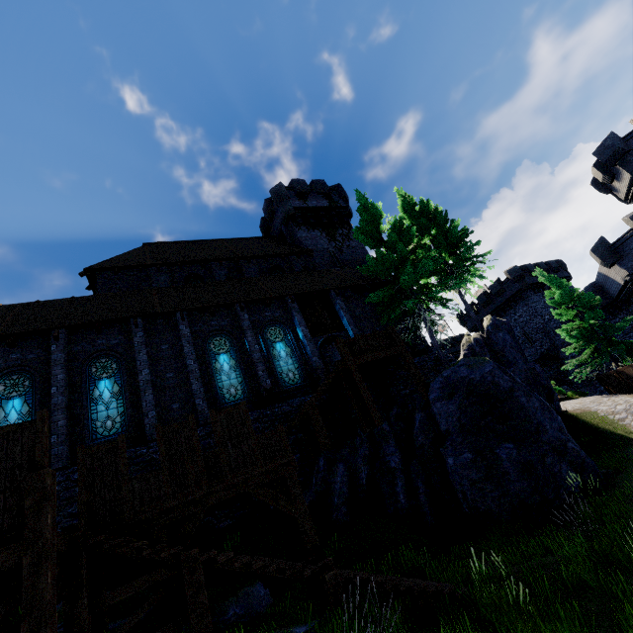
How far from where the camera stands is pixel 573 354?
3497 cm

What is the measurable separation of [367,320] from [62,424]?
15.5m

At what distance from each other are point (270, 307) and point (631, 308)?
36.1m

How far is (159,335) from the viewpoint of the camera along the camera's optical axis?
1540cm

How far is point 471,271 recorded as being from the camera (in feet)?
70.4

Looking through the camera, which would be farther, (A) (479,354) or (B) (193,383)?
(A) (479,354)

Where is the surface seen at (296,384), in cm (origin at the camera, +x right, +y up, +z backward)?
(-103, -345, -1612)

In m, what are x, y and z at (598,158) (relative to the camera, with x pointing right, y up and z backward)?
(21.87, 12.22, -24.52)

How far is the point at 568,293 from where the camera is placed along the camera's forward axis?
950 inches

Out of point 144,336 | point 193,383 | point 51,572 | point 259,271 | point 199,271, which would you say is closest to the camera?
point 51,572

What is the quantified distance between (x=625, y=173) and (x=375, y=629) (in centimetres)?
3330

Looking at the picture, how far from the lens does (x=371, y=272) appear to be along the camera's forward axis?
1955 cm

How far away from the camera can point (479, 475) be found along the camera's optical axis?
40.6 ft

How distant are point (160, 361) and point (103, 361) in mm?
2321

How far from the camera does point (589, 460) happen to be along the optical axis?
12.4 m

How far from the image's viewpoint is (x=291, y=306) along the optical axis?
59.8ft

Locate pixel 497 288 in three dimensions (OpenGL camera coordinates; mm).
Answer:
(23579, 3682, -41344)

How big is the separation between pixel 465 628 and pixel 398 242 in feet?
48.7

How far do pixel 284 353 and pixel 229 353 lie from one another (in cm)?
281

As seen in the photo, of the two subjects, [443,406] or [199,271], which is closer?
[443,406]

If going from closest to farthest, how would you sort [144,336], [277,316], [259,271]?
[144,336]
[277,316]
[259,271]

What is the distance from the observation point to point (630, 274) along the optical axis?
24.1 metres

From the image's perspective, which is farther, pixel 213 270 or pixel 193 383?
pixel 213 270
